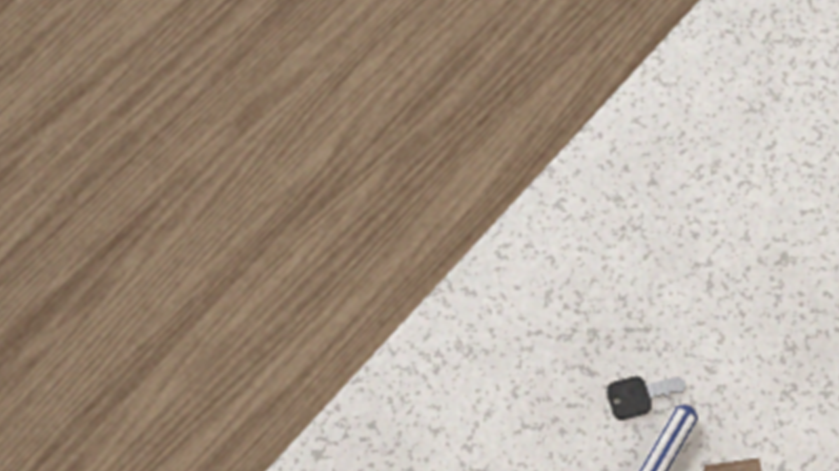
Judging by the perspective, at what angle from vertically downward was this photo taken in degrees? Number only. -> 28
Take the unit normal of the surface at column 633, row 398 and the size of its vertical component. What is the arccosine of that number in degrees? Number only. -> 0
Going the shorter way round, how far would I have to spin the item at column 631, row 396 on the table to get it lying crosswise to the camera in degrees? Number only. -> 13
